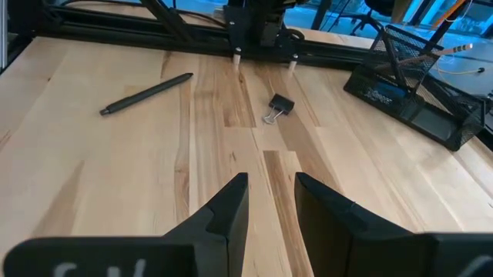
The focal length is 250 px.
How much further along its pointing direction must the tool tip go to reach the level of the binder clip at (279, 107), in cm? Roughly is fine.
26cm from the fingertips.

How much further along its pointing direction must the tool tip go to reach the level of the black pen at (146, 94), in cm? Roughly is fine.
23cm from the fingertips.

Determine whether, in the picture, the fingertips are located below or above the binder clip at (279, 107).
In the picture, the fingertips are below the binder clip at (279, 107).

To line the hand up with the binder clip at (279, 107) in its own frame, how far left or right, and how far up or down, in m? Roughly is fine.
The gripper should go 0.03m right and 0.03m down.

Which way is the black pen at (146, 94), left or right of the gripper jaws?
The black pen at (146, 94)? left.

